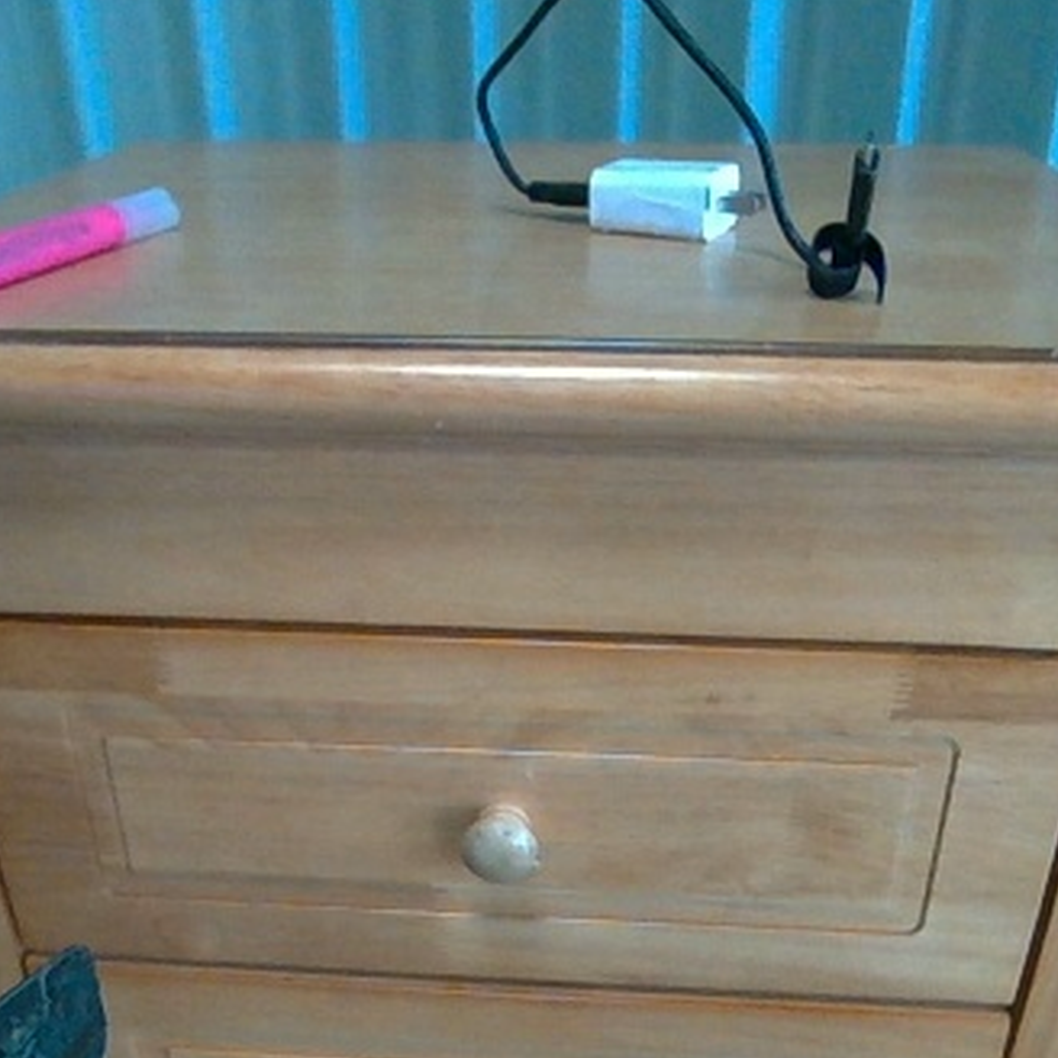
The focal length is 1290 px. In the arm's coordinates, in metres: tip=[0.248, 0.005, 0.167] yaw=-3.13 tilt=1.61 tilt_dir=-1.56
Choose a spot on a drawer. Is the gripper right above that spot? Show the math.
Drawer: pixel (375, 804)
Spot straight below the gripper: below the image
Error right in the image ≈ -0.056 m
Error up in the image ≈ 0.278 m
Image right, in the arm's axes = (cos(yaw), sin(yaw)) = (cos(-3.13), sin(-3.13)) = (-1.000, -0.012)
Image up, in the arm's axes = (-sin(yaw), cos(yaw)) = (0.012, -1.000)
Move = error right × image right + error up × image up = -0.056 × (-1.000, -0.012) + 0.278 × (0.012, -1.000) = (0.059, -0.277) m
Goal = tip + move = (0.248, 0.005) + (0.059, -0.277) = (0.307, -0.272) m
Distance to move = √(0.059² + (-0.277)²) = 0.283 m
Lined up (within 0.02 m)? 0.283 ≥ 0.02, so no
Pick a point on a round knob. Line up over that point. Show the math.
Round knob: pixel (504, 853)
Spot straight below the gripper: below the image
Error right in the image ≈ -0.013 m
Error up in the image ≈ 0.264 m
Image right, in the arm's axes = (cos(yaw), sin(yaw)) = (cos(-3.13), sin(-3.13)) = (-1.000, -0.012)
Image up, in the arm's axes = (-sin(yaw), cos(yaw)) = (0.012, -1.000)
Move = error right × image right + error up × image up = -0.013 × (-1.000, -0.012) + 0.264 × (0.012, -1.000) = (0.016, -0.264) m
Goal = tip + move = (0.248, 0.005) + (0.016, -0.264) = (0.264, -0.259) m
Distance to move = √(0.016² + (-0.264)²) = 0.264 m
Lined up before the move (within 0.02 m)? 0.264 ≥ 0.02, so no
